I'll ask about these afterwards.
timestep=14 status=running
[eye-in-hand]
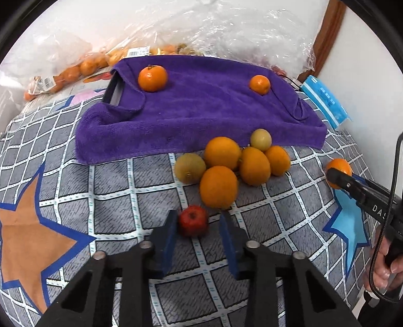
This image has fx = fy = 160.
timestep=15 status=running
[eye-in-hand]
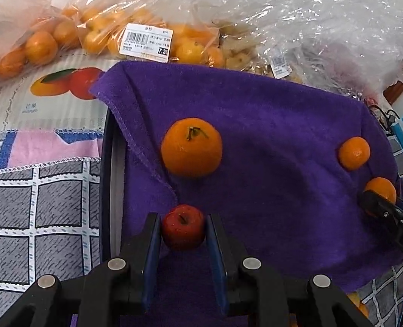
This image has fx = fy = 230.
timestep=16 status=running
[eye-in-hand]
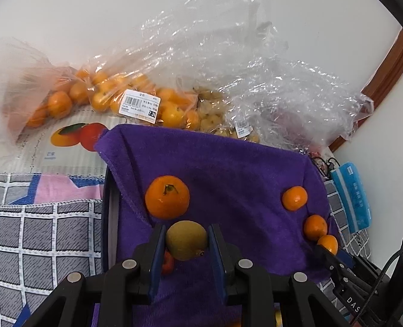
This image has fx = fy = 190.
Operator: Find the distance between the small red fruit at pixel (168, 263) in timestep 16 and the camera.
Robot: 138mm.
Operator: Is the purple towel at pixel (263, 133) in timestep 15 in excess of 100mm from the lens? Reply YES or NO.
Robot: YES.
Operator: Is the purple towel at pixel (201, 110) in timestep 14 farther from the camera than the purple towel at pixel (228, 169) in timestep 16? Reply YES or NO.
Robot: NO.
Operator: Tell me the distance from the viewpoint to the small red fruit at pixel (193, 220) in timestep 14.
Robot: 106mm.
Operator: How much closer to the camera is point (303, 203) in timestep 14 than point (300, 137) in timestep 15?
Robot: 78mm.
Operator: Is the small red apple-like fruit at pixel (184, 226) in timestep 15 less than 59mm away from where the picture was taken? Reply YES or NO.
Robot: NO.
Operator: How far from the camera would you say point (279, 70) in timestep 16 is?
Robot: 238mm.
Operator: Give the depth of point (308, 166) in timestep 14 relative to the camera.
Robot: 188mm.
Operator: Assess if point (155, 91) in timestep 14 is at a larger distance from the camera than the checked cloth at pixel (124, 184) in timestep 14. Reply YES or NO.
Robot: YES.
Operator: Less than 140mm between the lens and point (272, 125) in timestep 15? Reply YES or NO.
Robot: NO.
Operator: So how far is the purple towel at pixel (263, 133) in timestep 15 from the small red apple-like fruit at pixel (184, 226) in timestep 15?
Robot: 135mm.
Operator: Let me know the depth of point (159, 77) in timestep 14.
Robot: 192mm.
